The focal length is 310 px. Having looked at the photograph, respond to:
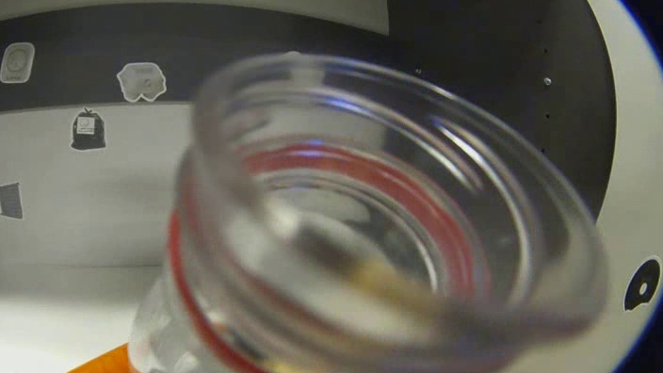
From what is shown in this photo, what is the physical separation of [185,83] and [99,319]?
0.268 metres

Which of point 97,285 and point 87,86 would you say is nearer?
point 87,86

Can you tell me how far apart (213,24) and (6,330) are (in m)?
0.389

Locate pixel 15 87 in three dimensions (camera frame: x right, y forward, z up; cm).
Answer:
(-27.9, 14.6, 11.4)

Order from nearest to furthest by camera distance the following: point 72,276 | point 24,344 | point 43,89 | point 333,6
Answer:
point 24,344, point 43,89, point 72,276, point 333,6

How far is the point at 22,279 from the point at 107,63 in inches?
11.10

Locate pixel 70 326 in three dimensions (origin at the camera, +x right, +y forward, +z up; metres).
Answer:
(-0.211, 0.159, -0.145)

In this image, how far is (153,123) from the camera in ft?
0.788

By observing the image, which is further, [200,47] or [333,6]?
[333,6]

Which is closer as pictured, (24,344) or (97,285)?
(24,344)

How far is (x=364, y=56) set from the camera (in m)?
0.334

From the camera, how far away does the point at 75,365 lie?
0.125 metres

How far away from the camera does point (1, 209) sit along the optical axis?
0.167 meters

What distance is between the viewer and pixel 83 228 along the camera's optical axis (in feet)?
0.754

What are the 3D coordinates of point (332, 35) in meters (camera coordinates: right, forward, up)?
(0.015, 0.306, 0.192)

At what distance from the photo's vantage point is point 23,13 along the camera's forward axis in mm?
121

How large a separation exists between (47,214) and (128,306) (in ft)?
0.466

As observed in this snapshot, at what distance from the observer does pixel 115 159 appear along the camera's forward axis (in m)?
0.230

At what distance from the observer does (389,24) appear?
339 mm

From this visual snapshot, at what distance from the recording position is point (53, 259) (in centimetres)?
21.6

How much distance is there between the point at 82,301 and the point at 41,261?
91 millimetres

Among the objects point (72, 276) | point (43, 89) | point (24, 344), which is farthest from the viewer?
point (72, 276)

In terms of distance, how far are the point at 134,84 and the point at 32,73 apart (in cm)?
10.9
